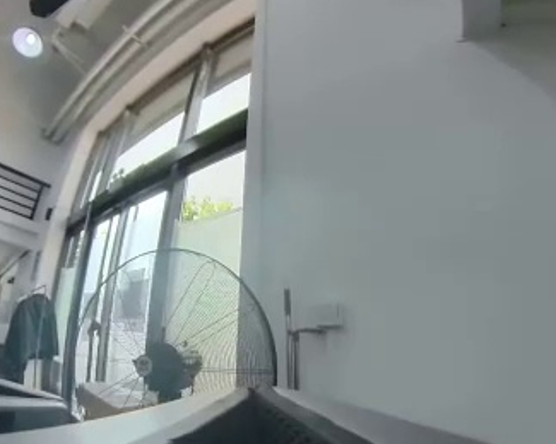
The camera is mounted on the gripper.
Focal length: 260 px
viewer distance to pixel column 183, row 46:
3.03 m
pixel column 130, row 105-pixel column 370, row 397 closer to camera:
pixel column 370, row 397
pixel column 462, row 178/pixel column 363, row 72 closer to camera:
pixel column 462, row 178
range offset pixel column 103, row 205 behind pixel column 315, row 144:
1.58 m
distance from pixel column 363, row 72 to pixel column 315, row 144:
0.49 m
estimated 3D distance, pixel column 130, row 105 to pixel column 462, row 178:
4.47 m
